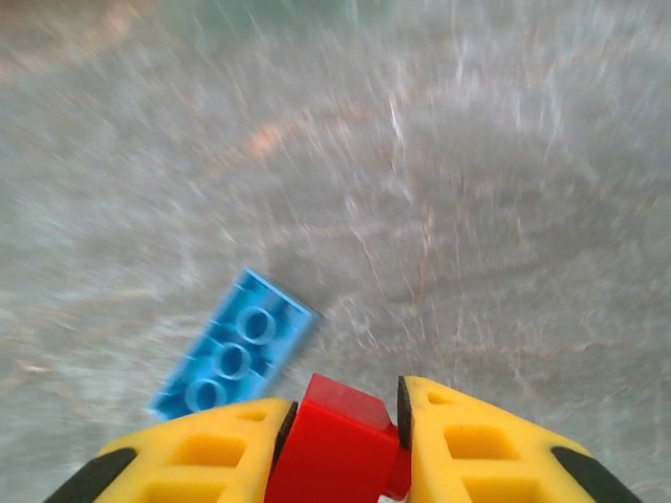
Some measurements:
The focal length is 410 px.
Input: Is the distance from the camera to the spot at pixel (497,434) greater than the distance to the spot at pixel (72,314)?
Output: no
Input: How far away does the spot at pixel (186,161) sit from the point where this was shot in centimetres?
Output: 19.6 centimeters
Input: For this image, determine the depth of the spot at pixel (201,330). [centimetres]
Output: 17.9 centimeters
Input: How far back from the lens is the spot at pixel (364,481) in centimetres?
Output: 7.3 centimeters
Input: Guess how far the spot at pixel (181,149) is from the lens. [centimetres]
Output: 19.8 centimeters
Input: Distance, the spot at pixel (473,342) to the spot at pixel (201,330) in centimetres?
Output: 11.5 centimeters
